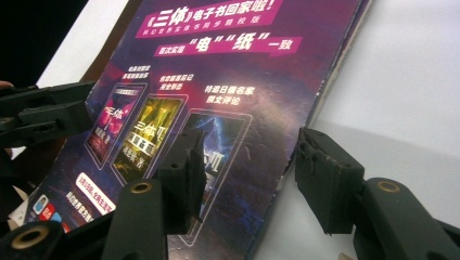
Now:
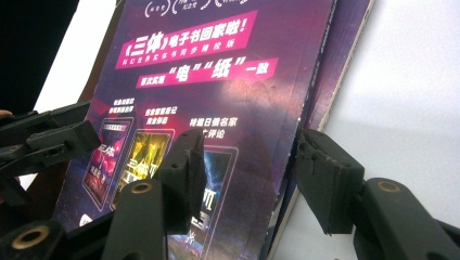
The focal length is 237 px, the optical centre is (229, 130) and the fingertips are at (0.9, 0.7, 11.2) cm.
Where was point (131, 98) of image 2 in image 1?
[147, 65]
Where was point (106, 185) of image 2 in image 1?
[110, 146]
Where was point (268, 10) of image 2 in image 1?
out of view
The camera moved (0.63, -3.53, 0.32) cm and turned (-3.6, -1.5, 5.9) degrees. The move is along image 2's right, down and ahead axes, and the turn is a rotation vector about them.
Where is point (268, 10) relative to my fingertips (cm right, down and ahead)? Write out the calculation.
Match in image 1: out of view, so can't triangulate
Depth ≈ 12.3 cm
Right of the camera = (x - centre x) × depth / focal length = (268 - 229) × 12.3 / 237 = 2.0 cm
Down from the camera = (y - centre y) × depth / focal length = (10 - 130) × 12.3 / 237 = -6.2 cm
Offset = (right, down, depth) - fingertips = (2.0, -6.2, 12.3) - (0.9, 0.7, 11.2) = (1.1, -6.9, 1.1) cm
Between the fingers? no
